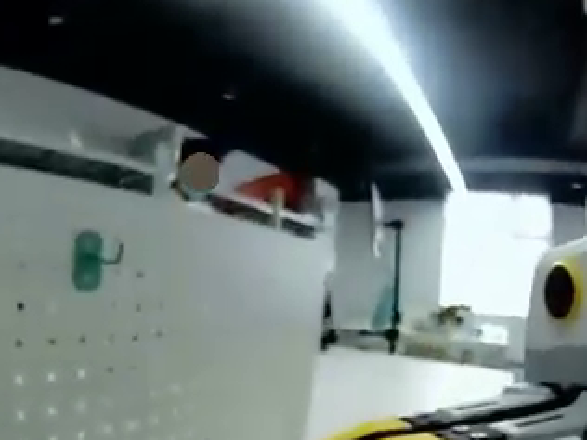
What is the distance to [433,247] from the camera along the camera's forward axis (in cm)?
525.2

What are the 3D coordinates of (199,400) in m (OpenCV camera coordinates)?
(-0.088, 0.175, 0.349)

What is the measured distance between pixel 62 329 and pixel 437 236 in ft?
18.009

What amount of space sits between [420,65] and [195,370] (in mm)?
3307

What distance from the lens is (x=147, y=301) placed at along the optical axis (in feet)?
0.988

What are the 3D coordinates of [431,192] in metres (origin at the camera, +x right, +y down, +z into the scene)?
(1.982, -0.459, 5.414)

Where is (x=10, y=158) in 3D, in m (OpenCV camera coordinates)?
(-1.761, -0.491, 2.053)

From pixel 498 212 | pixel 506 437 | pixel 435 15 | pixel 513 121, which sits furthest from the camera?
pixel 498 212

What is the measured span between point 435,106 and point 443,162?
110.3cm

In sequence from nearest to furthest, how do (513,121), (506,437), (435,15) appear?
(506,437), (435,15), (513,121)

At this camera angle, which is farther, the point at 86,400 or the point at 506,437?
the point at 86,400

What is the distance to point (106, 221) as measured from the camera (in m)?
0.271

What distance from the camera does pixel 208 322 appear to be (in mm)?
367

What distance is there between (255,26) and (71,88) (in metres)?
1.559

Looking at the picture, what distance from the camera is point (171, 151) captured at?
2834 millimetres

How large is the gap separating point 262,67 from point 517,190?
12.693ft

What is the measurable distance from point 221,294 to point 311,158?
4.773 meters

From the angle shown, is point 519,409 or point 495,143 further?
point 495,143

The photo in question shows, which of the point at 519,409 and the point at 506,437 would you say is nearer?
the point at 506,437

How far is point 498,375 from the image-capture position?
1513mm

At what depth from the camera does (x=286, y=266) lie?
0.500 metres

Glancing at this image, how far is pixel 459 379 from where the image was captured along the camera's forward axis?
1.412 meters

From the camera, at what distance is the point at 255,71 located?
10.758 feet
